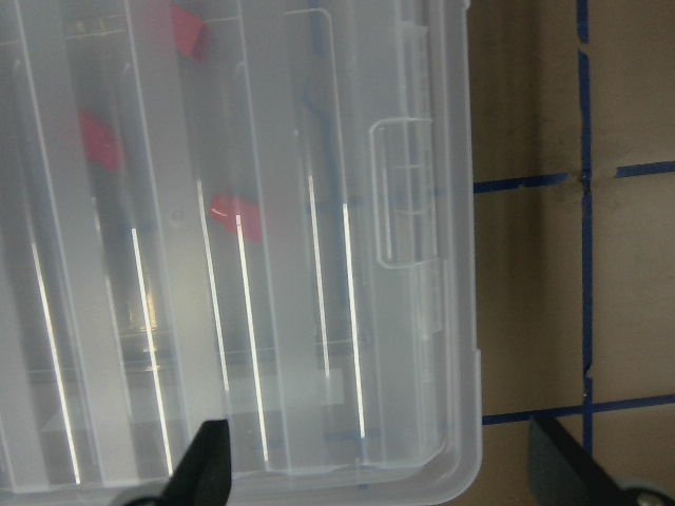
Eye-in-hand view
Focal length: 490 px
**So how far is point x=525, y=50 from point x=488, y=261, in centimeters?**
19.6cm

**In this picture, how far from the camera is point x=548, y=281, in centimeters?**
47.7cm

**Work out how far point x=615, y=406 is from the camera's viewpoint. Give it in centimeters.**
50.2cm

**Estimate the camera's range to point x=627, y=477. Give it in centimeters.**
51.4cm

